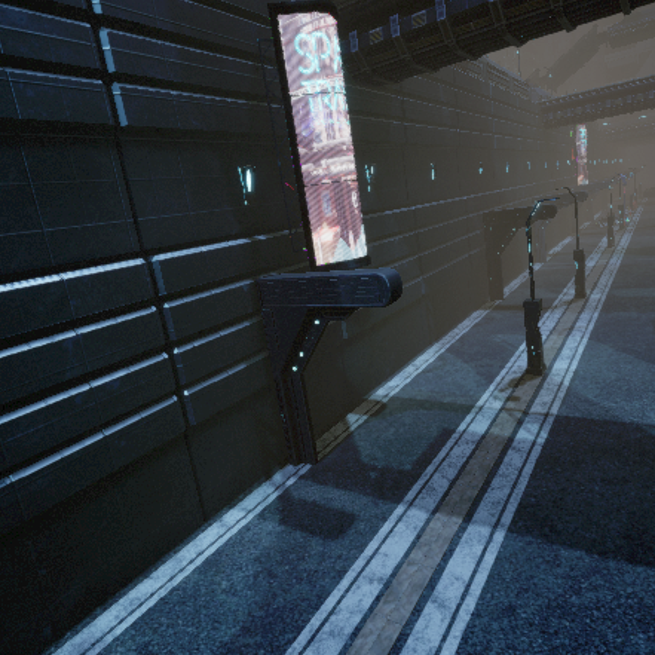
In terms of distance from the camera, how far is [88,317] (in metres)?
8.30

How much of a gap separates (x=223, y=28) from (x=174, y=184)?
3.89 meters

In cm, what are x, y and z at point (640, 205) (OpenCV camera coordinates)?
(4713, -1837, 6936)

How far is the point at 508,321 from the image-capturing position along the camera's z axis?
22052mm

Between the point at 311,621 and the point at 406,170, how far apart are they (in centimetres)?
1554

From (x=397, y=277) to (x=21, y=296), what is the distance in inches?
259

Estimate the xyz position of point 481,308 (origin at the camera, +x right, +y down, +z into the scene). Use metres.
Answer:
(8.32, -1.08, 25.20)

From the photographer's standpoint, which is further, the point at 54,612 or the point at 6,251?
the point at 54,612

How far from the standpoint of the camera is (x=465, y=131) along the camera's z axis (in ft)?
76.2

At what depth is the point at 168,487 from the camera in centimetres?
992

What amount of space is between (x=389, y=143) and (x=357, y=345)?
294 inches

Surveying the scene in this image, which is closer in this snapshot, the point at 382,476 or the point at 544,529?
the point at 544,529

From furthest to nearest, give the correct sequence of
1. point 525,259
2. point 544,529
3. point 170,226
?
point 525,259
point 170,226
point 544,529

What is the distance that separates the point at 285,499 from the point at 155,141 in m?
8.23

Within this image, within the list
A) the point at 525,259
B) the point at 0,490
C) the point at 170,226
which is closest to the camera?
the point at 0,490

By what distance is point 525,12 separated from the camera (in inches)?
451

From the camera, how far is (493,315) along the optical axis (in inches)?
923

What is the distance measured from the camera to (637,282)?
2528 centimetres

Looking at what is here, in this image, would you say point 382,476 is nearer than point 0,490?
No

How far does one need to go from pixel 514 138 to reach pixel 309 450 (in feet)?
89.3

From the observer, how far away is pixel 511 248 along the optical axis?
3097 centimetres

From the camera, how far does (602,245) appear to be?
39.0 meters

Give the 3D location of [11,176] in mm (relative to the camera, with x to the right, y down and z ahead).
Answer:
(-4895, -2366, 7433)
